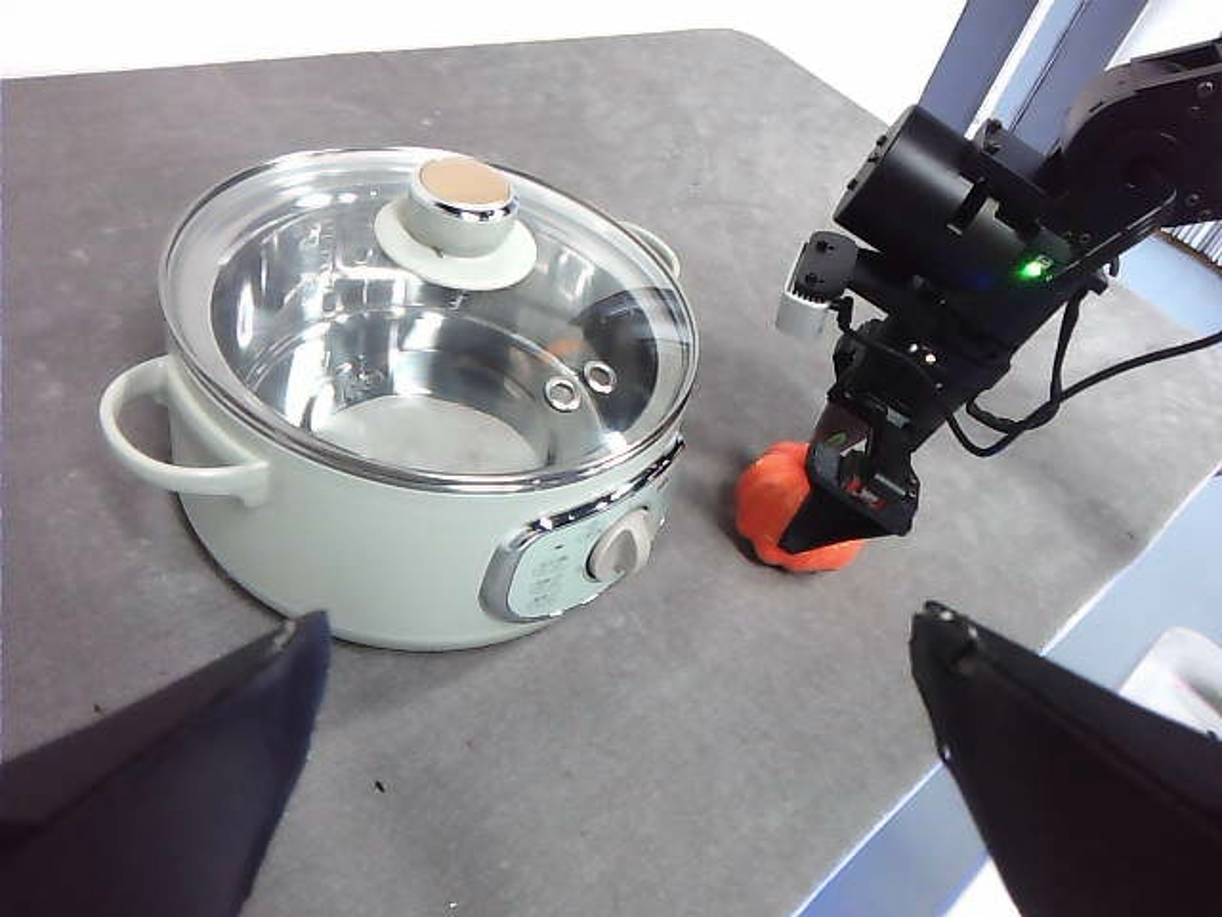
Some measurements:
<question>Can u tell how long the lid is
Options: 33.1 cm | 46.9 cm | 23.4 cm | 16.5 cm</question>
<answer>23.4 cm</answer>
